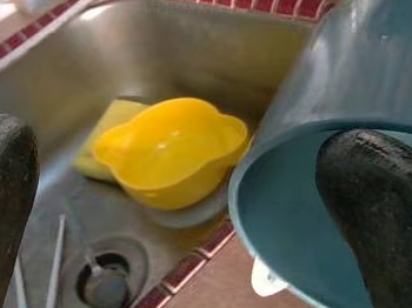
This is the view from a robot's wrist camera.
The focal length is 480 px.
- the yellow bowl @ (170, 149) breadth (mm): 106
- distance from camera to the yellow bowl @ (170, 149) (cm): 44.5
